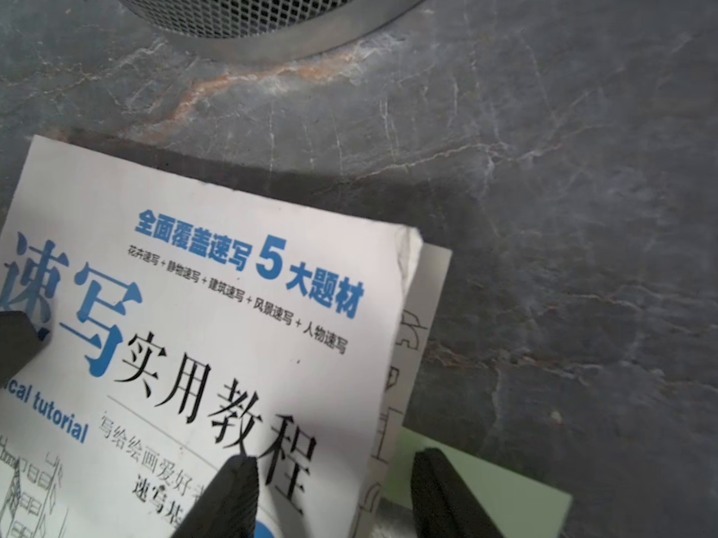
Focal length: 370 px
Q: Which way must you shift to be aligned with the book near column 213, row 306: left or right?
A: left
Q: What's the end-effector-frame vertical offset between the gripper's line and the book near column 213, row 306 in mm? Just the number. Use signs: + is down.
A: -25
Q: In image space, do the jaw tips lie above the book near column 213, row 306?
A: no
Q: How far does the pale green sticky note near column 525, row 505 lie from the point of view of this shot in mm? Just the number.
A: 106
